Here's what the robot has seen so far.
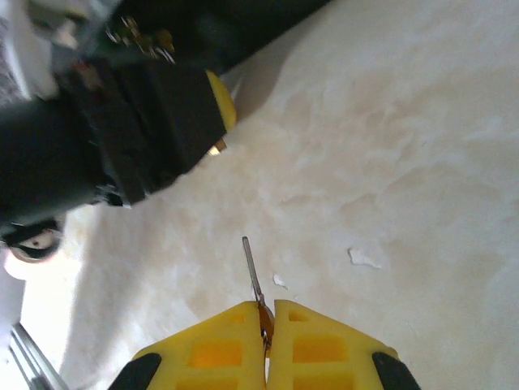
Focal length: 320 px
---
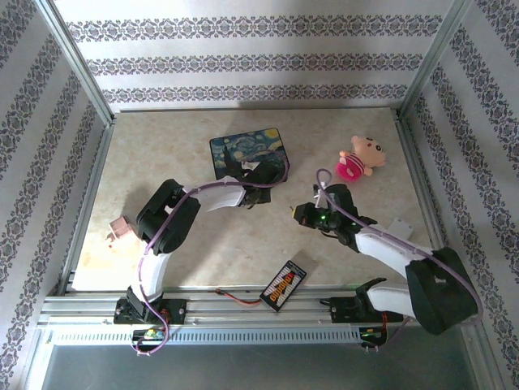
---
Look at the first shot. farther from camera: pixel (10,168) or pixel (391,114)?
Pixel (391,114)

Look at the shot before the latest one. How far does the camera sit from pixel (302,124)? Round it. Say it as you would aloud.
Seven inches

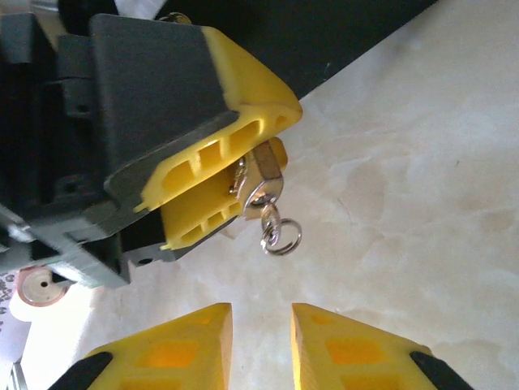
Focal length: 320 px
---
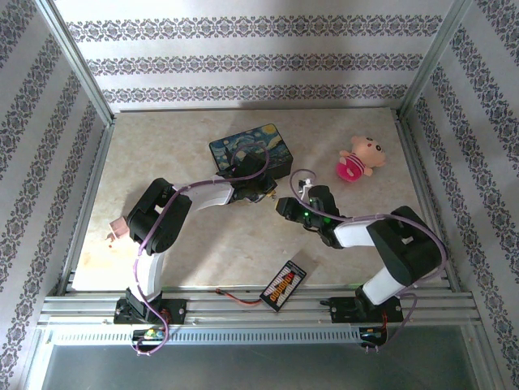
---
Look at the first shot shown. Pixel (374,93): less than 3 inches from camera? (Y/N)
N

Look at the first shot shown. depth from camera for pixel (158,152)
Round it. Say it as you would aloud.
Six inches

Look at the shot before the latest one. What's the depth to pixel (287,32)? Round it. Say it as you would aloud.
Six inches

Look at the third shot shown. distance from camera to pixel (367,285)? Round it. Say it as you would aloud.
Five inches

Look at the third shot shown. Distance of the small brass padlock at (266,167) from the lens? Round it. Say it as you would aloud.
Four inches

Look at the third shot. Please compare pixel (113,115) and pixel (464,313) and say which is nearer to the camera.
Pixel (113,115)

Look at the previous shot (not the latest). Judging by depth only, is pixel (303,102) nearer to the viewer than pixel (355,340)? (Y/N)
N

